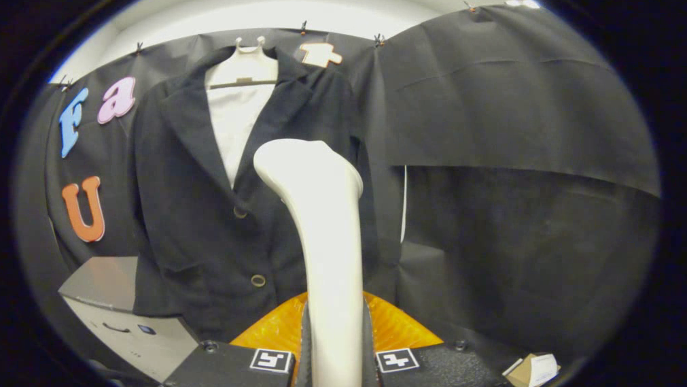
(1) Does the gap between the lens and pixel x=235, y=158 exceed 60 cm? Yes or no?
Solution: No.
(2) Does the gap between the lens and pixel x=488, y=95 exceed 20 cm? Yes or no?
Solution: Yes.
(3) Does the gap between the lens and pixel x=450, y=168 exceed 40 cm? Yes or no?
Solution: Yes.
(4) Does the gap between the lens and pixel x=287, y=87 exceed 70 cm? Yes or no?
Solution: No.
